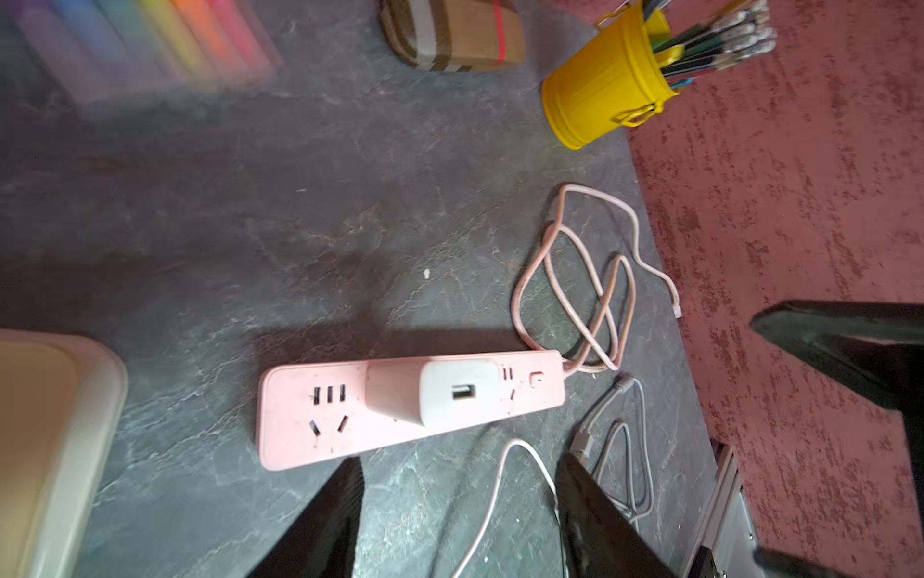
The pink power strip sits sixteen centimetres from the camera.
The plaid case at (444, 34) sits twenty-six centimetres from the camera.
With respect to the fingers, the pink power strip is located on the left.
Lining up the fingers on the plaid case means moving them one centimetre left and fourteen centimetres up.
